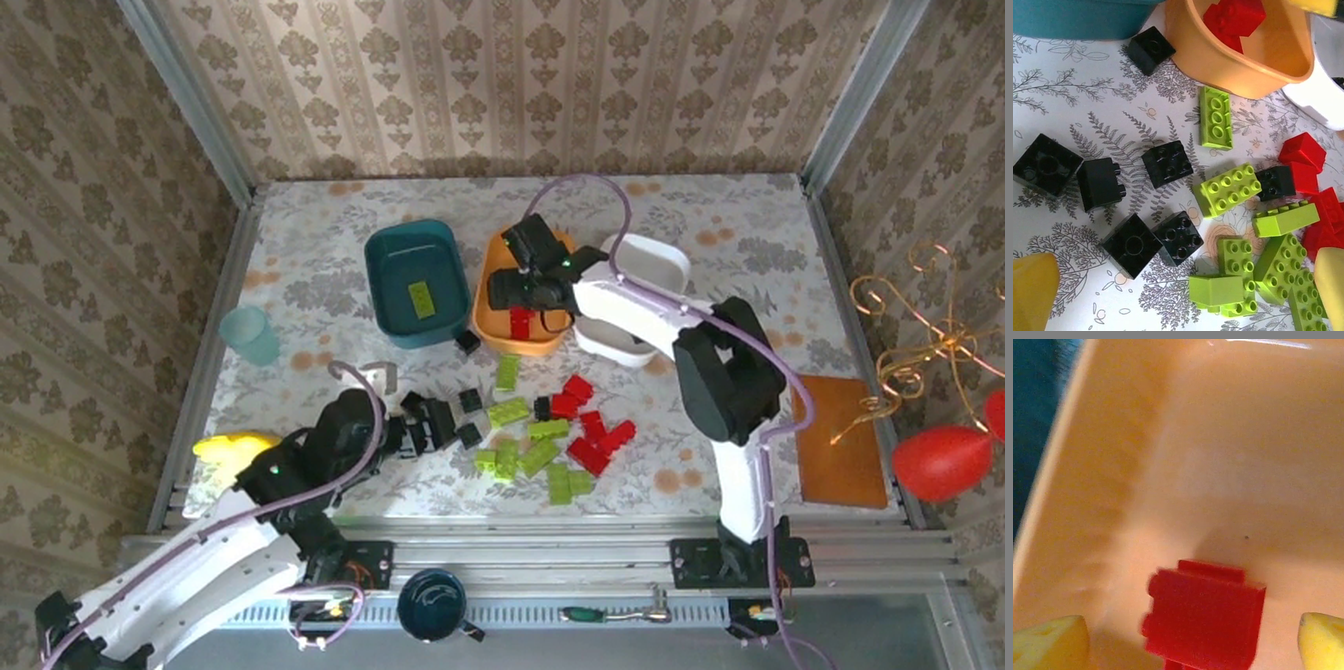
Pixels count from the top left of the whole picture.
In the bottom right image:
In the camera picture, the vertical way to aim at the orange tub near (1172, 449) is up.
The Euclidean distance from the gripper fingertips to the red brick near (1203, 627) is 0.013 metres.
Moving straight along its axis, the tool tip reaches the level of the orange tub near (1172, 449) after 0.102 metres.
